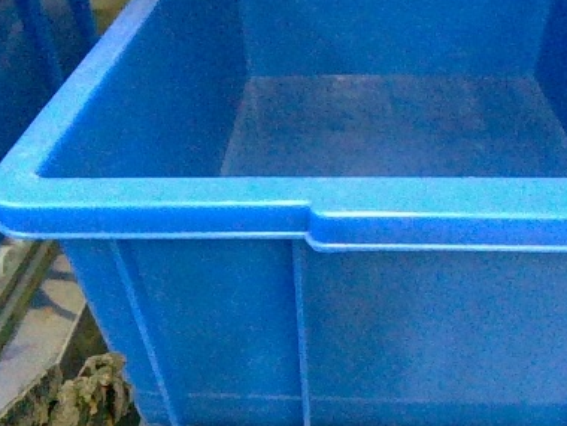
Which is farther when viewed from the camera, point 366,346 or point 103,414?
point 366,346

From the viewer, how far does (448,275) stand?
0.211 meters

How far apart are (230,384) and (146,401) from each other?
1.78 inches

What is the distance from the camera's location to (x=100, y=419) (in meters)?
0.092

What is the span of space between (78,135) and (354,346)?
143mm

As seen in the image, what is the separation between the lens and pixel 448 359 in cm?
24.5

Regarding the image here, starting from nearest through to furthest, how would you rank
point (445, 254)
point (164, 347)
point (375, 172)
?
point (445, 254), point (164, 347), point (375, 172)

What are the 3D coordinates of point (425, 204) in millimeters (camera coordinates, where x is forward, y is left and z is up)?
(182, -44, 3)

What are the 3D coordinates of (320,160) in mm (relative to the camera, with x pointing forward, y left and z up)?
(539, -33, 46)

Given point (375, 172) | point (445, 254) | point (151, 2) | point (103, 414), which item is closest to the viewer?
point (103, 414)

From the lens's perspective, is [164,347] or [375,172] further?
[375,172]

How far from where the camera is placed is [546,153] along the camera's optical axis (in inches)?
20.67

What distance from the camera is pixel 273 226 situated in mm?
192

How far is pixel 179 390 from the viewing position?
0.279 metres

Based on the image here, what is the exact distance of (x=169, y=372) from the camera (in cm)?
26.9

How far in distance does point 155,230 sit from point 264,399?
4.79 inches

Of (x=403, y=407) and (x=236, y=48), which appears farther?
(x=236, y=48)

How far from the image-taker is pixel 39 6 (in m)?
0.526

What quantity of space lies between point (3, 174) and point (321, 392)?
0.160 metres

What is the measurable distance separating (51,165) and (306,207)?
0.102 meters

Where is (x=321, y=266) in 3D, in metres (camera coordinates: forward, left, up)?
(0.213, -0.014, -0.020)

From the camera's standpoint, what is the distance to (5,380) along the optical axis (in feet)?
1.215
